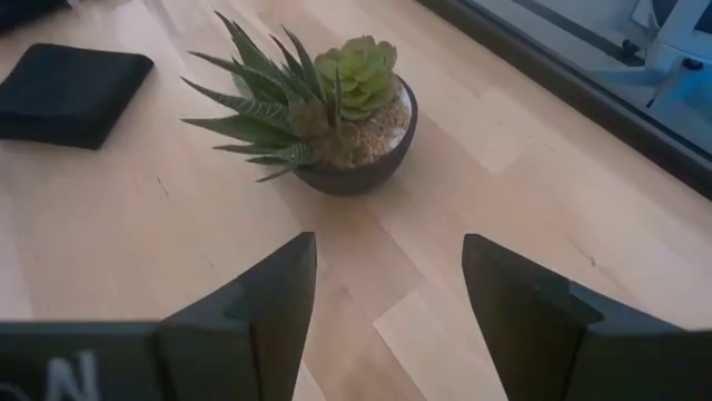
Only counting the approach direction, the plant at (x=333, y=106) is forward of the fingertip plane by 107 millimetres.
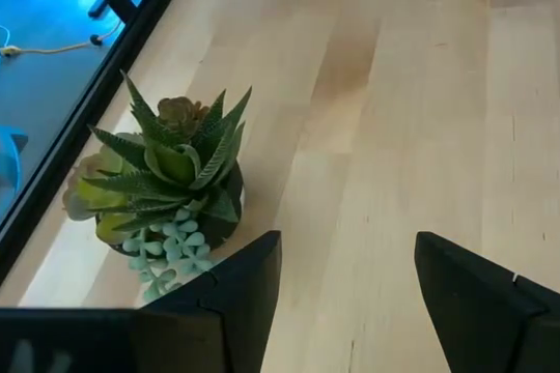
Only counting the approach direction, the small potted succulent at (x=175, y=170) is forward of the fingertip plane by 71 millimetres.
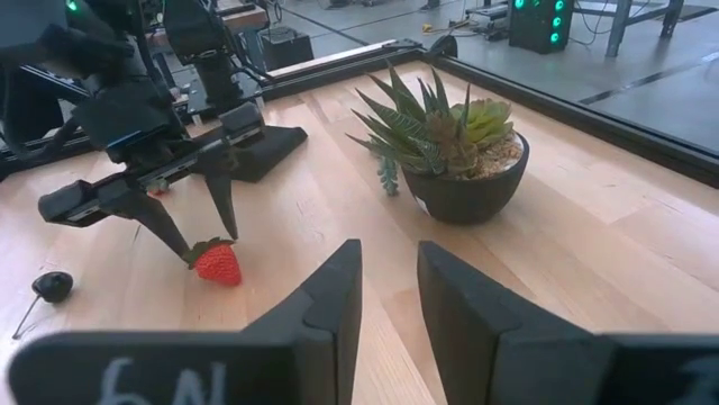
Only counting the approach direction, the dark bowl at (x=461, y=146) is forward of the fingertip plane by 150 millimetres.
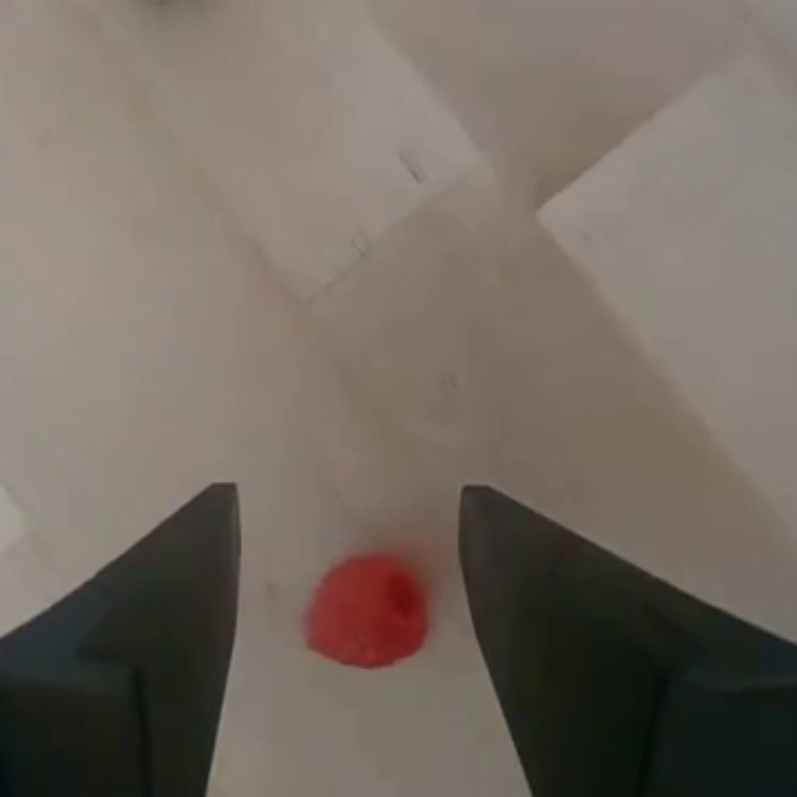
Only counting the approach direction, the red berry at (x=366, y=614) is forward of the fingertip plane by 18 millimetres.
